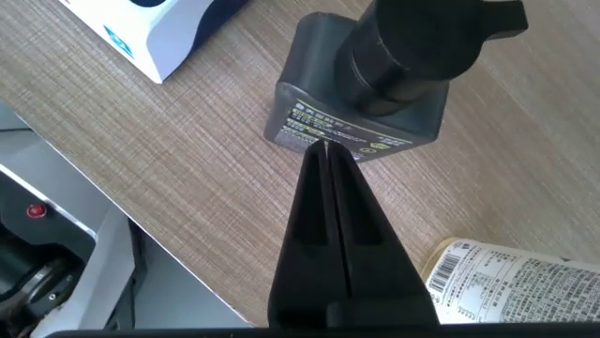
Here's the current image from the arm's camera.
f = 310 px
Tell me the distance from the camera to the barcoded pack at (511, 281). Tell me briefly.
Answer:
Its depth is about 152 millimetres.
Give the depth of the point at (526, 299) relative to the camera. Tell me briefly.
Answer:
140 millimetres from the camera.
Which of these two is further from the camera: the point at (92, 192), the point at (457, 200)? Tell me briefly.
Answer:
That's the point at (92, 192).
